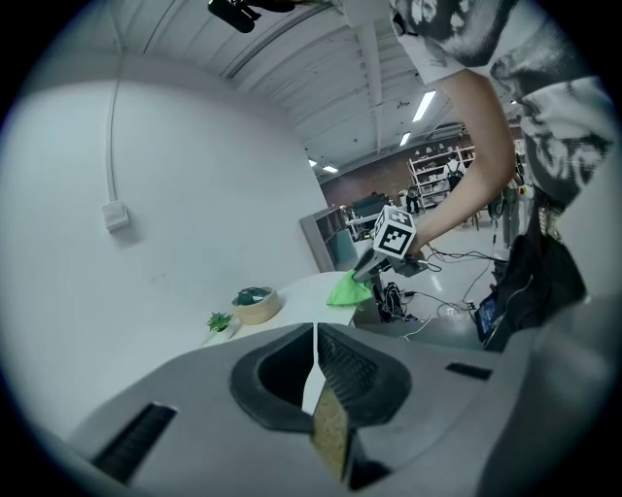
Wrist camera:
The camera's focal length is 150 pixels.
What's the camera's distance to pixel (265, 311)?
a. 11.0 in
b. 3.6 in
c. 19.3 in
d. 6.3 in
c
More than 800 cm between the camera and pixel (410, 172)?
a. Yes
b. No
b
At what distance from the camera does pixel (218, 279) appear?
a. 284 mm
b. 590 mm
b
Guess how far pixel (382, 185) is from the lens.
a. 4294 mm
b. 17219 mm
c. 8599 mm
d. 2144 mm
a
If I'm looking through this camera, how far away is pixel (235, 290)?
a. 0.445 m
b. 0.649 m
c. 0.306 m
b
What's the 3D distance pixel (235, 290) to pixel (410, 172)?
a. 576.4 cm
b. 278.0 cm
a
